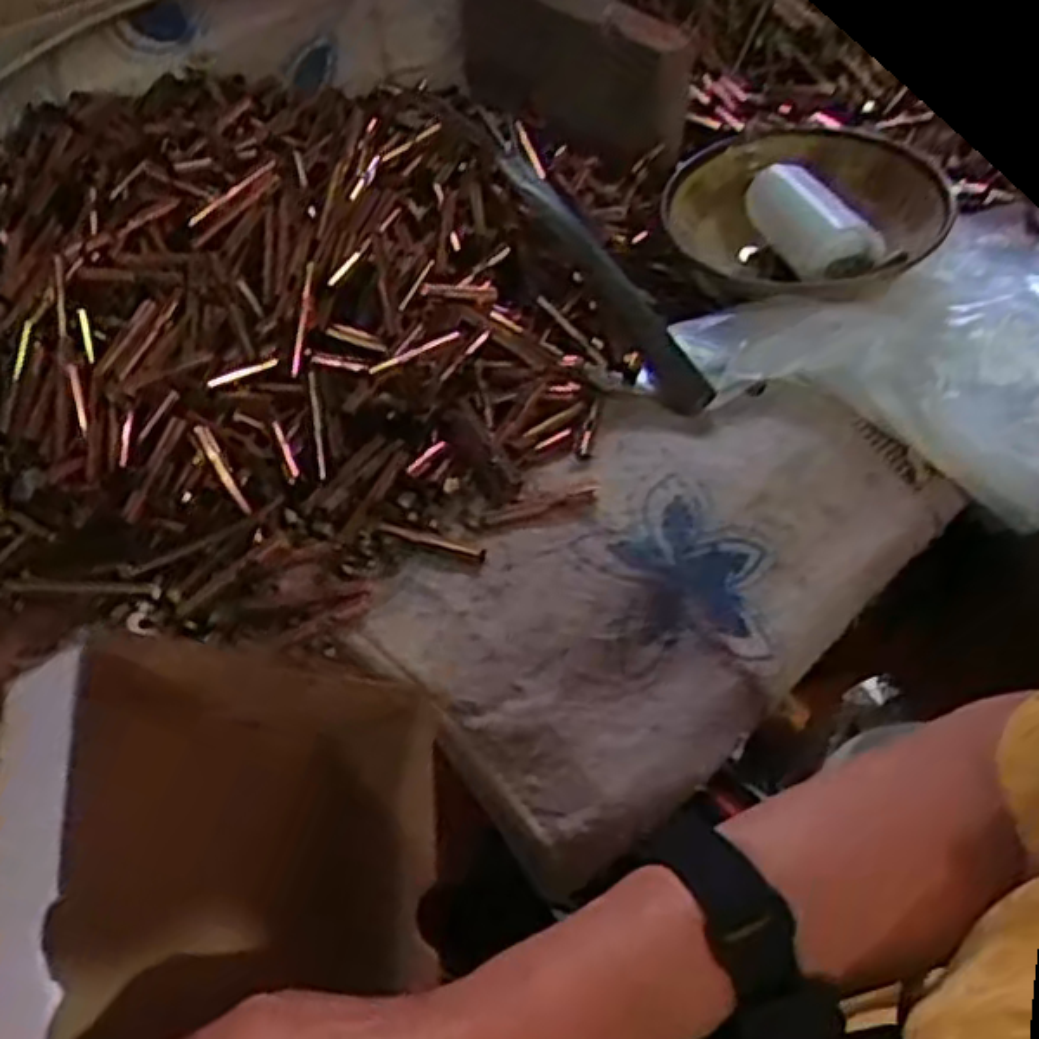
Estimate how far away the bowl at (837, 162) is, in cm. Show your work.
Endpoints: (661, 222), (953, 193)
Actual size ≈ 21.6 cm
Apparent size = √((953 − 661)² + (222 − 193)²) = 293 px
Focal length ≈ 1110 px
Distance = focal length × actual size ÷ apparent size = 1110 × 21.6 ÷ 293 = 81.8 cm
